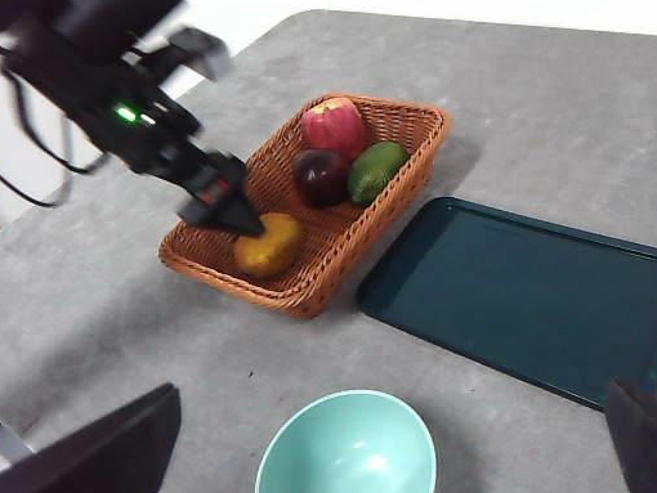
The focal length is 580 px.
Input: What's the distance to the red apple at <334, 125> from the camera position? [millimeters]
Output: 633 millimeters
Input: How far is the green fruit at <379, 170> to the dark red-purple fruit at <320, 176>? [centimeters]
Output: 6 centimeters
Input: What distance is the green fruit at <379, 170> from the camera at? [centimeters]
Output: 58 centimeters
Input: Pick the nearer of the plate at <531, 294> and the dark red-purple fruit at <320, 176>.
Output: the plate
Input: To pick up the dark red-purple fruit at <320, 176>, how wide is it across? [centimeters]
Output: 5 centimeters
